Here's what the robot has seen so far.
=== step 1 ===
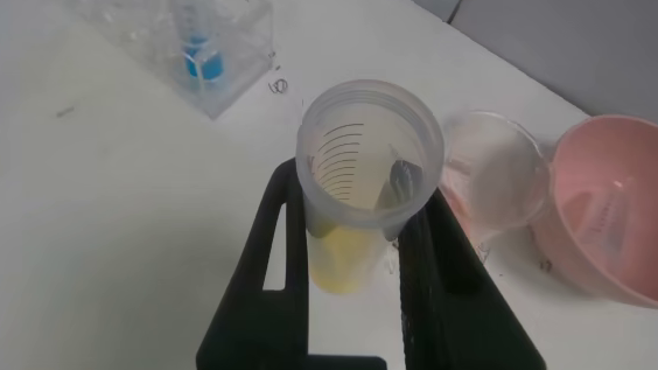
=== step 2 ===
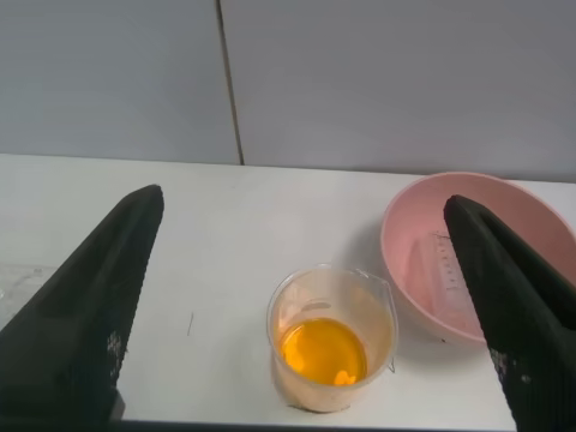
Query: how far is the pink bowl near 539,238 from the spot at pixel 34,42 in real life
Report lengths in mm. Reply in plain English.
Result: Roughly 467 millimetres in a straight line.
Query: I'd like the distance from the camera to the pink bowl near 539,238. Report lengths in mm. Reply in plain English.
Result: It's about 327 millimetres away.
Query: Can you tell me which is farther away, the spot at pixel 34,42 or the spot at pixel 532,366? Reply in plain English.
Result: The spot at pixel 34,42 is deeper.
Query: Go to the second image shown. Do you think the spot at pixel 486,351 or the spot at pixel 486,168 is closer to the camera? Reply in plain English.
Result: the spot at pixel 486,351
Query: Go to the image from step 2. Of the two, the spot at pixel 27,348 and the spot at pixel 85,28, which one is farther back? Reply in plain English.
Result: The spot at pixel 85,28.
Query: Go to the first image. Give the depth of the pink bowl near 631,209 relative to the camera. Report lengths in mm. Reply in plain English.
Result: Roughly 332 millimetres.
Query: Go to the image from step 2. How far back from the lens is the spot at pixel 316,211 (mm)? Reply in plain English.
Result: Depth: 409 millimetres.
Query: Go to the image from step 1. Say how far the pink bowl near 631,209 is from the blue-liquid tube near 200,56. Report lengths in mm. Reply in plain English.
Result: My estimate is 382 millimetres.
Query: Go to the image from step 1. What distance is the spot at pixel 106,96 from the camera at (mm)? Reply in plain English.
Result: The camera is 331 millimetres from the spot at pixel 106,96.
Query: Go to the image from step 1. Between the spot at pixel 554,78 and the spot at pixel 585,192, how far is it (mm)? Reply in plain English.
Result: Close to 128 millimetres.
